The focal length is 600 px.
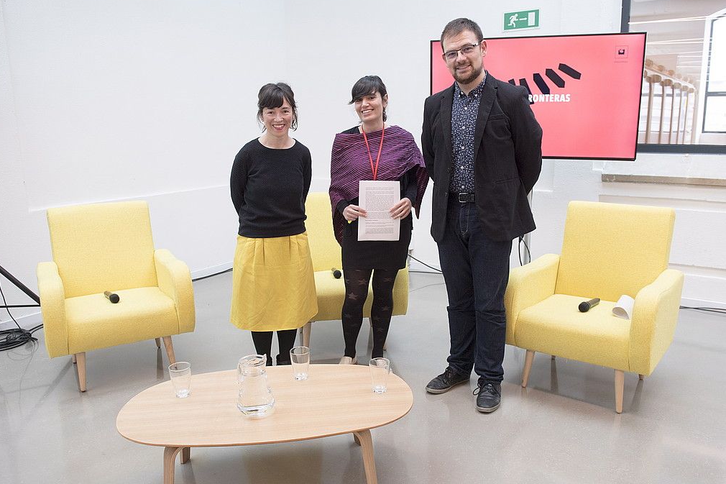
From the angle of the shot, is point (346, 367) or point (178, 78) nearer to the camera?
point (346, 367)

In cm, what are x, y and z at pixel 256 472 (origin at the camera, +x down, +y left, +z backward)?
(93, 43, -242)

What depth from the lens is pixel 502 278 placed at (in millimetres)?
2838

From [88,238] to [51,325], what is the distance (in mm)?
704

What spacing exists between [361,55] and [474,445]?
4066 mm

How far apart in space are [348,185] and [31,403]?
1950 mm

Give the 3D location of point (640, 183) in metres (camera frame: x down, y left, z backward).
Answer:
(-0.44, -2.06, -4.40)

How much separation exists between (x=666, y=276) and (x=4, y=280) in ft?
13.5

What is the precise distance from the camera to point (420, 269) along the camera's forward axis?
18.3 feet

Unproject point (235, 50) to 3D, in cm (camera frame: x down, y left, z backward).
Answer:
(-176, 117, -559)

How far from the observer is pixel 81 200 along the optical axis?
14.7 ft

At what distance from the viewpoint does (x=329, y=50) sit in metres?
5.82

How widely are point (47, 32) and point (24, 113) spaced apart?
1.93ft

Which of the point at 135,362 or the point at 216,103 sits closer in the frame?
the point at 135,362

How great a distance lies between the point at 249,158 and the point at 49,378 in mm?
1717

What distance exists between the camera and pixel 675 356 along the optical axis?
11.4 ft

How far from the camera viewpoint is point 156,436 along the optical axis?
201cm

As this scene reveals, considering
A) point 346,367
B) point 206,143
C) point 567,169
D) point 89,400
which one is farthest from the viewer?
point 206,143

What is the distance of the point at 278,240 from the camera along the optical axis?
304 cm

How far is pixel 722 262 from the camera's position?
13.7ft

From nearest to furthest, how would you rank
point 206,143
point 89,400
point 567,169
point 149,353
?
point 89,400 < point 149,353 < point 567,169 < point 206,143

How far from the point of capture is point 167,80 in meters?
5.05

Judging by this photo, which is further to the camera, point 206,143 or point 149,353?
point 206,143
